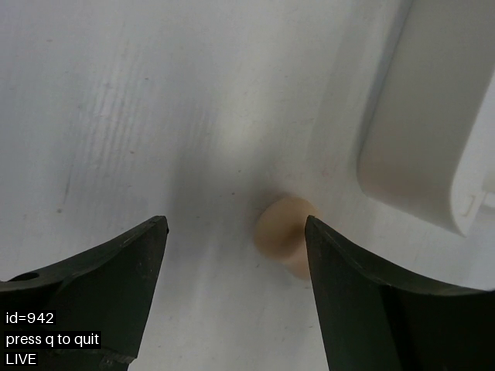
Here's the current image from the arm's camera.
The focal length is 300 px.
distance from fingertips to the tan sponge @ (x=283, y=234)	3cm
